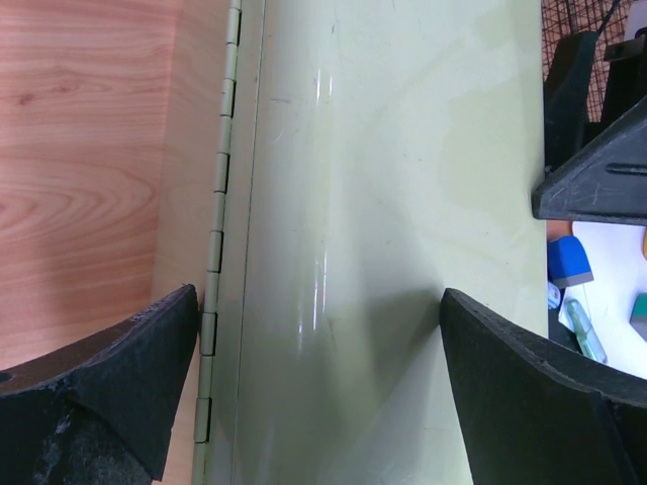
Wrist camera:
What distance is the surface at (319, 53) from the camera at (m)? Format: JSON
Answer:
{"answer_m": 0.129}
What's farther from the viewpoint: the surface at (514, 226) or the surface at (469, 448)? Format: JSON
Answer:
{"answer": "surface at (514, 226)"}
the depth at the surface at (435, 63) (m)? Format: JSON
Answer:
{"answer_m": 0.157}
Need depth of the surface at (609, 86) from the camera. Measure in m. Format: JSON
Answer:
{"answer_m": 0.229}
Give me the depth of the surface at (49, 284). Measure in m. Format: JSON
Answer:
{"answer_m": 0.258}
